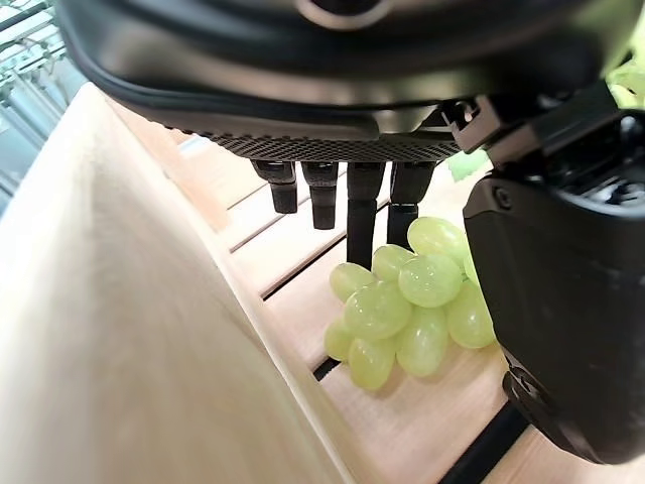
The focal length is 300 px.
the depth at the surface at (x=284, y=110)?
=> 0.061 m
the depth at the surface at (x=480, y=363)?
=> 0.145 m
the depth at the surface at (x=214, y=358)?
=> 0.102 m
the depth at the surface at (x=180, y=133)?
=> 0.250 m
the depth at the surface at (x=579, y=305)?
=> 0.060 m
